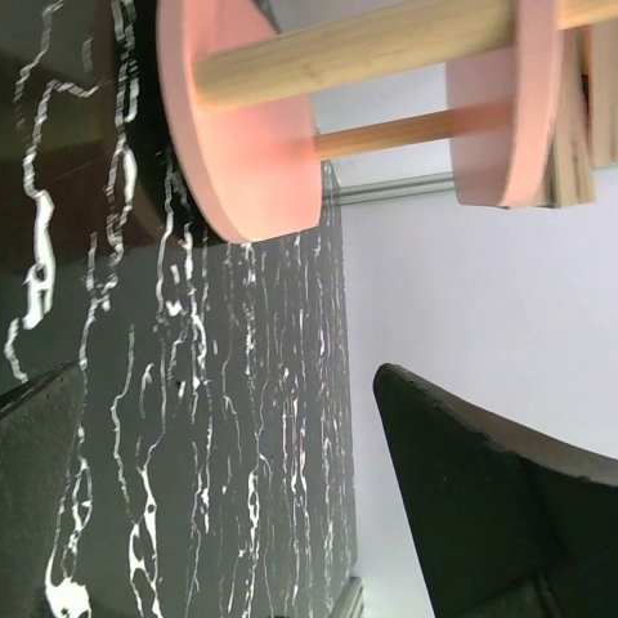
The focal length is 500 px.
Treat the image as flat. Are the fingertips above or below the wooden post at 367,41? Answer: below
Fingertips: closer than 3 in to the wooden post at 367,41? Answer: no
